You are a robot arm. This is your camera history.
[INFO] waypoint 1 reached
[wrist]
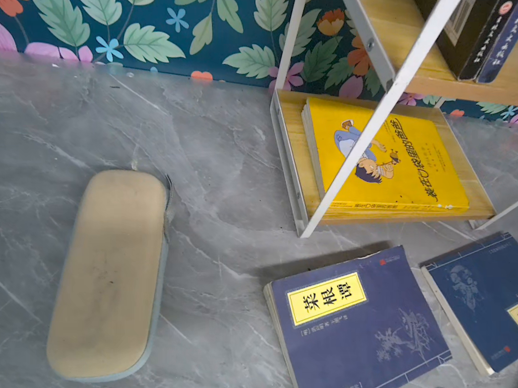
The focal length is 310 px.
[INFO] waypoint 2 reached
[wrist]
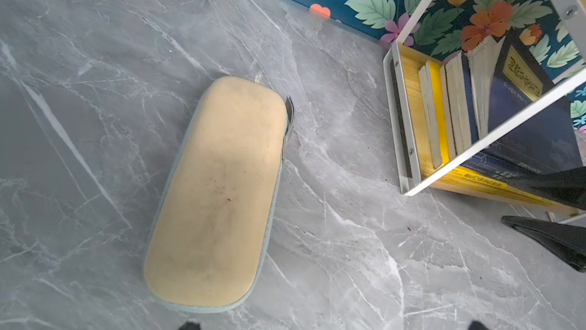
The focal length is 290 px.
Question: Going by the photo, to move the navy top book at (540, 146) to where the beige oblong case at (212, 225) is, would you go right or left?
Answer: Left

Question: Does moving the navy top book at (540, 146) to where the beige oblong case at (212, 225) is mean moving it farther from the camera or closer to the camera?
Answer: Closer

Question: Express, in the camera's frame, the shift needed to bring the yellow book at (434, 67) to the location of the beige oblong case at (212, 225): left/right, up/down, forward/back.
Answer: Left 21.0 centimetres / down 16.2 centimetres / back 18.4 centimetres

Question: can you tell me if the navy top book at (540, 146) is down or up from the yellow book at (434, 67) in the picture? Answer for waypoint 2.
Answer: Down

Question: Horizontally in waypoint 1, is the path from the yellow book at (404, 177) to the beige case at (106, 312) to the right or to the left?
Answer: Left

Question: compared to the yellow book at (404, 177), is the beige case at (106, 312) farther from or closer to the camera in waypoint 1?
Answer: Closer

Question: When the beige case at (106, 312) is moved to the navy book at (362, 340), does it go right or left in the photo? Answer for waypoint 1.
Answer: Right

